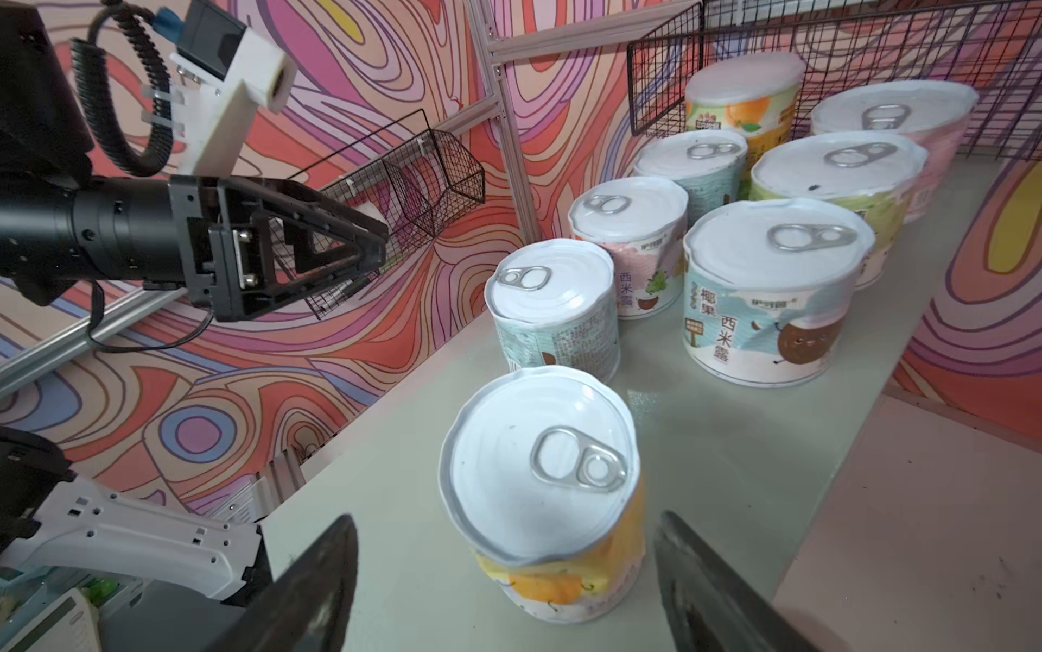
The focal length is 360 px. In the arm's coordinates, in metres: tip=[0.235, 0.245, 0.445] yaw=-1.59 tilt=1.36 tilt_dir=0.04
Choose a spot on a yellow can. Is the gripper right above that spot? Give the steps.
Yellow can: at (540, 485)
Spot straight below the gripper: (517, 570)
Error right in the image ~ 0.010 m
Error up in the image ~ 0.023 m
Image right, in the arm's axes = (cos(yaw), sin(yaw)) = (cos(-1.59), sin(-1.59)) = (-0.019, -1.000)
Image up, in the arm's axes = (-sin(yaw), cos(yaw)) = (1.000, -0.019)
Move = error right * image right + error up * image up = 0.010 * (-0.019, -1.000) + 0.023 * (1.000, -0.019) = (0.023, -0.010) m
Target = tip + move = (0.235, 0.245) + (0.023, -0.010) = (0.258, 0.235) m
Length of the move = sqrt(0.023**2 + (-0.010)**2) = 0.025 m
Lined up (within 0.02 m)? 0.025 >= 0.02, so no
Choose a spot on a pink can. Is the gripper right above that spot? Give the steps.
Pink can: at (631, 215)
Spot straight below the gripper: (517, 570)
Error right in the image ~ 0.085 m
Error up in the image ~ 0.180 m
Image right, in the arm's axes = (cos(yaw), sin(yaw)) = (cos(-1.59), sin(-1.59)) = (-0.019, -1.000)
Image up, in the arm's axes = (-sin(yaw), cos(yaw)) = (1.000, -0.019)
Move = error right * image right + error up * image up = 0.085 * (-0.019, -1.000) + 0.180 * (1.000, -0.019) = (0.178, -0.088) m
Target = tip + move = (0.235, 0.245) + (0.178, -0.088) = (0.413, 0.157) m
Length of the move = sqrt(0.178**2 + (-0.088)**2) = 0.199 m
Lined up (within 0.02 m)? 0.199 >= 0.02, so no
